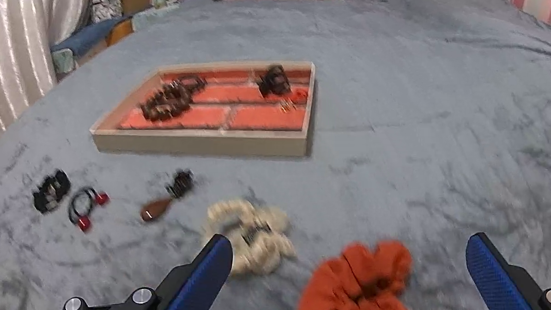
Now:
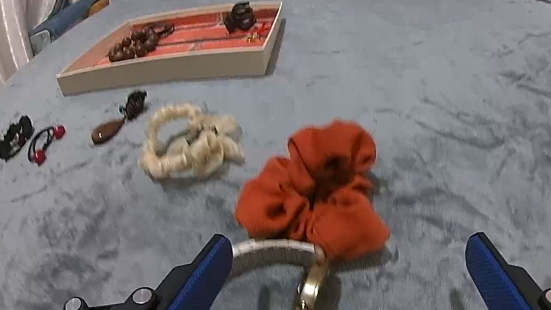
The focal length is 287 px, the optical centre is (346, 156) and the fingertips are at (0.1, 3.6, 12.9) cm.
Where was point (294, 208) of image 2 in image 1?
out of view
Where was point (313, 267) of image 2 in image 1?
out of view
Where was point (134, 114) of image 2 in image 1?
[181, 193]
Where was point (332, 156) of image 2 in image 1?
[379, 276]
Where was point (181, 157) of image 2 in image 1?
[243, 259]
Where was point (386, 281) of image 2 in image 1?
out of view
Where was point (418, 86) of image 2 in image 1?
[445, 172]
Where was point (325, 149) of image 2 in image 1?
[374, 271]
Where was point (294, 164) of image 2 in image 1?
[345, 273]
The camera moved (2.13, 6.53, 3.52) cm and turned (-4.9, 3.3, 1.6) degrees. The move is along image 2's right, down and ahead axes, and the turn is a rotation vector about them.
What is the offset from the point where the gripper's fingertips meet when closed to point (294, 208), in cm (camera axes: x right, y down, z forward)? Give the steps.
Same point in image 1: out of view, so can't triangulate
Depth by eye: about 15.2 cm
Right of the camera = (x - centre x) * depth / focal length = (294 - 346) * 15.2 / 287 = -2.8 cm
Down from the camera = (y - centre y) * depth / focal length = (208 - 156) * 15.2 / 287 = 2.8 cm
Offset = (right, down, depth) - fingertips = (-2.8, 2.8, 15.2) - (0.1, 3.6, 12.9) = (-2.9, -0.8, 2.3) cm
Between the fingers? no
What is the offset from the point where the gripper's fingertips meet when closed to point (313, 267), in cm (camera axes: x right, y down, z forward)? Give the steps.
Same point in image 1: out of view, so can't triangulate
Depth by eye: about 13.0 cm
Right of the camera: about -1.6 cm
Down from the camera: about 5.3 cm
Offset = (right, down, depth) - fingertips = (-1.6, 5.3, 13.0) - (0.1, 3.6, 12.9) = (-1.7, 1.7, 0.1) cm
Between the fingers? maybe
